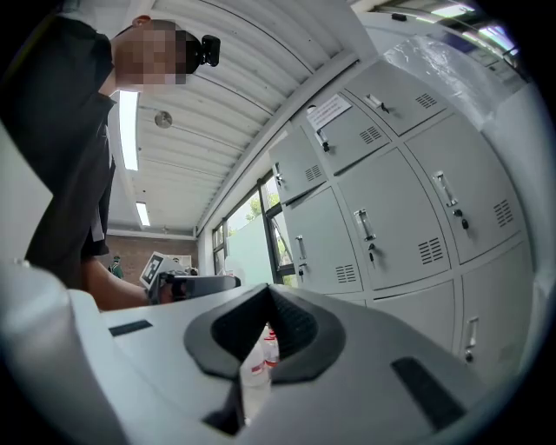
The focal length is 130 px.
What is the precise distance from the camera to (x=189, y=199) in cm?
278.5

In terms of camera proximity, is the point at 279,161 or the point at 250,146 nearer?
the point at 279,161

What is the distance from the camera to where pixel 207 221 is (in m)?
3.59

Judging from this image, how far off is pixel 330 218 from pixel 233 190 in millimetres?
2271

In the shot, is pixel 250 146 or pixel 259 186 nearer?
pixel 250 146

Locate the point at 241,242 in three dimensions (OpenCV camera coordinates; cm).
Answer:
(-69.6, 43.7, 260.9)

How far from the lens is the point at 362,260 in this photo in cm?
39.8

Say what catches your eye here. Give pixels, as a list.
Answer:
- lockers (408, 209)

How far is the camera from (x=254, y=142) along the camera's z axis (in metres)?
1.77

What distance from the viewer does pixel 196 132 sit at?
146.6 cm

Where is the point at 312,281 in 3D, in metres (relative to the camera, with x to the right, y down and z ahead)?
(0.163, 0.262, 0.537)

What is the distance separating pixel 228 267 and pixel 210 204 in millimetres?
2174

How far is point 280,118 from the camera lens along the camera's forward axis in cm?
140.4

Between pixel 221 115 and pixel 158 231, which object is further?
pixel 158 231

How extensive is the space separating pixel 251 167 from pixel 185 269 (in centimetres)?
204.3

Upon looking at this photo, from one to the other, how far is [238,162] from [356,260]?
2.26m

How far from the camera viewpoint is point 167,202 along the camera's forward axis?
2.64m

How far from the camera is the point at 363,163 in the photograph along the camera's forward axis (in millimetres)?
419
